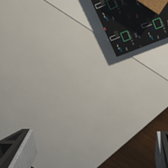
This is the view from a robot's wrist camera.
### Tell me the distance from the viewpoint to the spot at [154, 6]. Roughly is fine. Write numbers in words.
Three hundred fifty-eight millimetres

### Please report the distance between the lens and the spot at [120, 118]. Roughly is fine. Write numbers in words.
Five hundred fifteen millimetres

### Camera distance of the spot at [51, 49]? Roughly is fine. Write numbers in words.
Four hundred seventy-six millimetres

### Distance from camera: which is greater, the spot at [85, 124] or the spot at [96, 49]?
The spot at [85, 124]

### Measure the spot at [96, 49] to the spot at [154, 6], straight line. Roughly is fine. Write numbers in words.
One hundred thirty-seven millimetres

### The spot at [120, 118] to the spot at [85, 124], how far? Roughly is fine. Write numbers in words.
Seventy-three millimetres

